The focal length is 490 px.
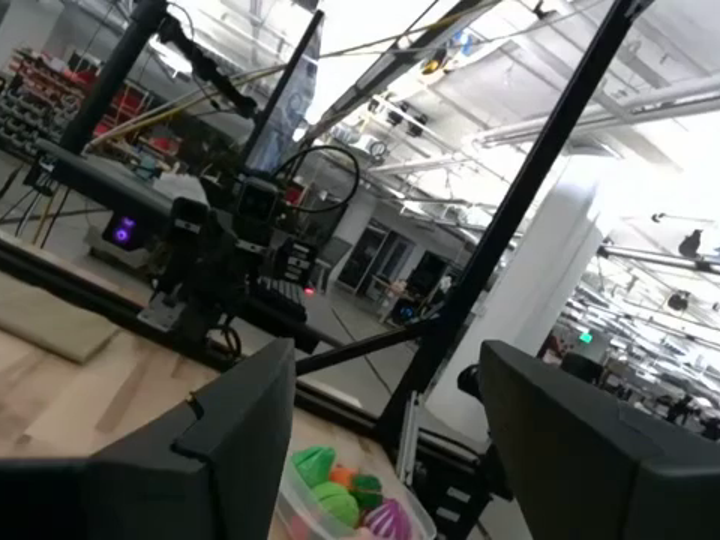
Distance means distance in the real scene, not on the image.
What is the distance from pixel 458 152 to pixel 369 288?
167.7 cm

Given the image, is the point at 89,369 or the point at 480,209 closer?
the point at 89,369

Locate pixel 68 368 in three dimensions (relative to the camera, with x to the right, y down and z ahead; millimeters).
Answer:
(-319, 108, 517)

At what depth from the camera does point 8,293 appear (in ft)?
1.90

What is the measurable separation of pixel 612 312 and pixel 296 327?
4644mm

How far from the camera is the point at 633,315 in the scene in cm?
480.2

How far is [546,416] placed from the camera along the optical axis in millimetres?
77

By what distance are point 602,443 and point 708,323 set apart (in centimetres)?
557.9

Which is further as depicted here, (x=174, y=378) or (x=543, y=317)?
(x=543, y=317)

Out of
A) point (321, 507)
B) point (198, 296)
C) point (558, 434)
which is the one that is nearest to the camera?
point (558, 434)

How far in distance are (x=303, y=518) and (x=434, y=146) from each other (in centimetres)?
502.9

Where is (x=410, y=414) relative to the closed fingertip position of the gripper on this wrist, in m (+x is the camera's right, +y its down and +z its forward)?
(0.076, 0.220, 0.698)

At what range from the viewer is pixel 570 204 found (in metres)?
4.05

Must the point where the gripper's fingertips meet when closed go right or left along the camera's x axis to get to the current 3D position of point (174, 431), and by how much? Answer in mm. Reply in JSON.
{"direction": "left", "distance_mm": 31}

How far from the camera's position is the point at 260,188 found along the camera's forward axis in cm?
60.4

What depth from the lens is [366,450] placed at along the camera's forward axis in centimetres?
75.7

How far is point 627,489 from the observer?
60 mm

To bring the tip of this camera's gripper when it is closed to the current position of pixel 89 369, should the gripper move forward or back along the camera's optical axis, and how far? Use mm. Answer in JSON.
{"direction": "forward", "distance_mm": 428}

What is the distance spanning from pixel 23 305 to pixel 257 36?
14.987 feet

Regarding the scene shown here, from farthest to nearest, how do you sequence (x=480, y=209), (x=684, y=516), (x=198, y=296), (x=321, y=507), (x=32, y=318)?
(x=480, y=209) > (x=198, y=296) > (x=32, y=318) > (x=321, y=507) > (x=684, y=516)

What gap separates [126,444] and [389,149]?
209.61 inches

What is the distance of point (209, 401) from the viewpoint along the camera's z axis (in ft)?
0.24

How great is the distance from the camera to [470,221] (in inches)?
201.61

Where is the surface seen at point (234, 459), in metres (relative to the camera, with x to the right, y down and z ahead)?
(-0.016, 0.025, 0.063)

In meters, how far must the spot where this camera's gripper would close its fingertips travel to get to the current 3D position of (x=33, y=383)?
0.48

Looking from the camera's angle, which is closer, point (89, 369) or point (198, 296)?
point (89, 369)

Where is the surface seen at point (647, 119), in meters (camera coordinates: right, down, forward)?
(1.934, -1.016, 3.324)
